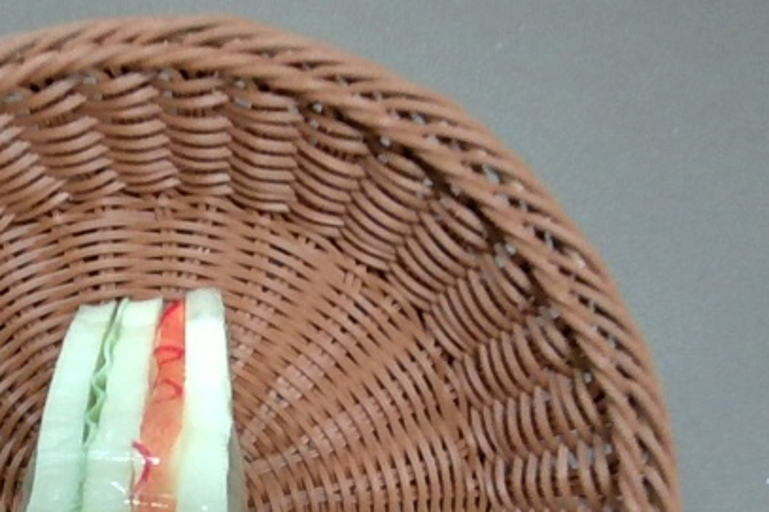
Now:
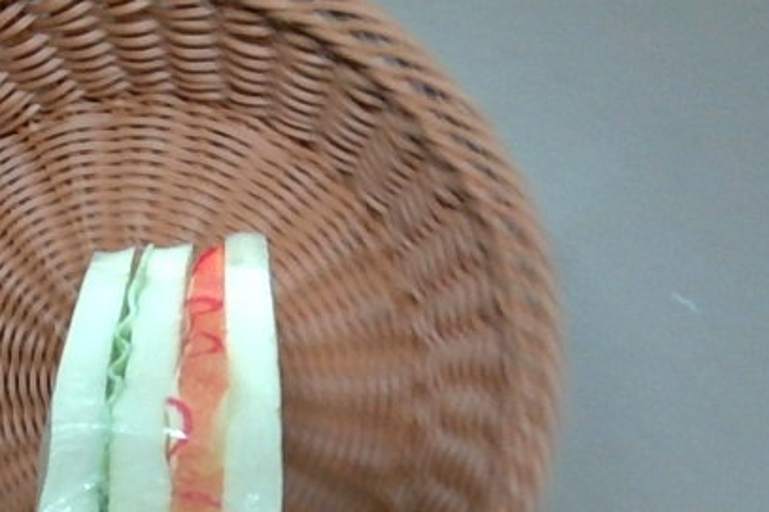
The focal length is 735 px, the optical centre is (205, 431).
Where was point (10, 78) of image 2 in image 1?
[40, 162]
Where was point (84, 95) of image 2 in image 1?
[124, 189]
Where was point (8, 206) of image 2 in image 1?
[18, 307]
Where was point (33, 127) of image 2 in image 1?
[57, 218]
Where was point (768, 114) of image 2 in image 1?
out of view
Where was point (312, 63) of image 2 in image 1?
[409, 190]
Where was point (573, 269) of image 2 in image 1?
hidden
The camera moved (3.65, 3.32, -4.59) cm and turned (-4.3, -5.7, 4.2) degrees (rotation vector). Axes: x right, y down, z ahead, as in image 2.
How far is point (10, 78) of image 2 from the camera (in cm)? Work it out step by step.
Match in image 1: (40, 162)
Lens distortion: small
Corrected for the turn = (40, 162) rotated by (4.3, 5.7, -4.2) degrees = (90, 114)
Shift in x = 90 - 10 = 80 px
Pixels from centre = 90 - 205 = -115 px
Depth = (focal length * move right - pixels from centre * move ahead) / shift = (735 * 3.65 - (-115) * (-4.59)) / 80 = (2682.75 - 527.85) / 80 = 2154.9 / 80 = 26.9 cm
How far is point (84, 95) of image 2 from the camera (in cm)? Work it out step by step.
Match in image 1: (124, 189)
Lens distortion: small
Corrected for the turn = (124, 189) rotated by (4.3, 5.7, -4.2) degrees = (176, 132)
Shift in x = 176 - 84 = 92 px
Pixels from centre = 176 - 205 = -29 px
Depth = (focal length * move right - pixels from centre * move ahead) / shift = (735 * 3.65 - (-29) * (-4.59)) / 92 = (2682.75 - 133.11) / 92 = 2549.64 / 92 = 27.7 cm
